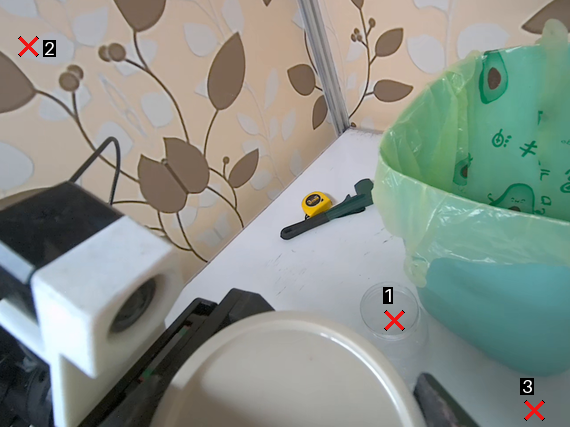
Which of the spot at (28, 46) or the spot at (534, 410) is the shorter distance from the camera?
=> the spot at (534, 410)
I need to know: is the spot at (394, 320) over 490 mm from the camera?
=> no
